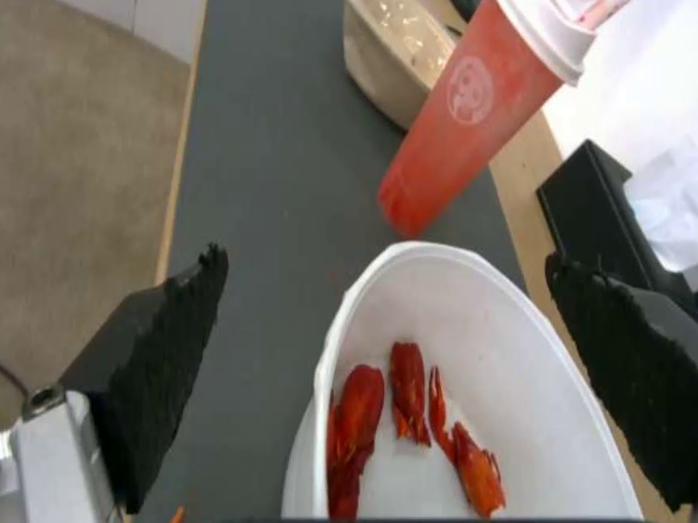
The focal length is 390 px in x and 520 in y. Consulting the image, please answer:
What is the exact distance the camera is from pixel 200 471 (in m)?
0.21

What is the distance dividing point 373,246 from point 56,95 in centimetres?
114.4

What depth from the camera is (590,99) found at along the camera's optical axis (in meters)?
0.74

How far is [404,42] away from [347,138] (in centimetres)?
15.4

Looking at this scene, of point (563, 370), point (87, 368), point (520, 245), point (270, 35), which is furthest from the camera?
point (520, 245)

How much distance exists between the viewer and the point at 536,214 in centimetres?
57.2

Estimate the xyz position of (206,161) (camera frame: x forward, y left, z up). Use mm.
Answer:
(301, 109, 58)

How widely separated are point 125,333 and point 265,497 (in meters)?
0.17

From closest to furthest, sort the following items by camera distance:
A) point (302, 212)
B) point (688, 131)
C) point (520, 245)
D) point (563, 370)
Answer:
point (563, 370)
point (302, 212)
point (520, 245)
point (688, 131)

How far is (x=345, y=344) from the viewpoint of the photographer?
0.26 meters

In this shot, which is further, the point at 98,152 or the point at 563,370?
the point at 98,152

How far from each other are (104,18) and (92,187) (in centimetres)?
51.3

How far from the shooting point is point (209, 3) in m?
0.38

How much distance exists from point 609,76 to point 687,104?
14.6 centimetres

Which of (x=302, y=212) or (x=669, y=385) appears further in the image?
(x=302, y=212)

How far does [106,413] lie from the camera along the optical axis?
0.233 ft

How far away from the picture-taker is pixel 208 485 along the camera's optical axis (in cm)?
21.2

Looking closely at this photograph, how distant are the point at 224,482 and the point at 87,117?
3.827ft

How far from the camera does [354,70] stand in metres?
0.43

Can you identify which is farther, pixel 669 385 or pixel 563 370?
pixel 563 370

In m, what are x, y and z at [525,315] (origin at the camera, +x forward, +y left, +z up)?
(0.274, -0.125, -0.028)

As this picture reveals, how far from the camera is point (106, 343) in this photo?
8.0 centimetres

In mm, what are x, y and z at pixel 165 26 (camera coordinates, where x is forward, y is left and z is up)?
(1280, 599, 577)
